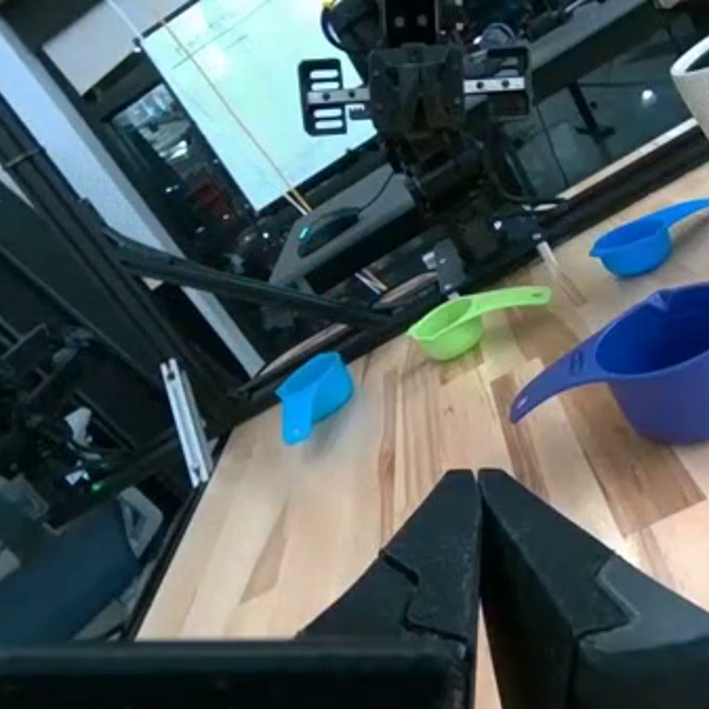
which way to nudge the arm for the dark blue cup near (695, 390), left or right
Should be right.
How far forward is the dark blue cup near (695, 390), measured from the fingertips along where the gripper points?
Still 21.8 cm.
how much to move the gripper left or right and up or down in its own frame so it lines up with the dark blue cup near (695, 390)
Go 12.7 cm right and 6.7 cm down.
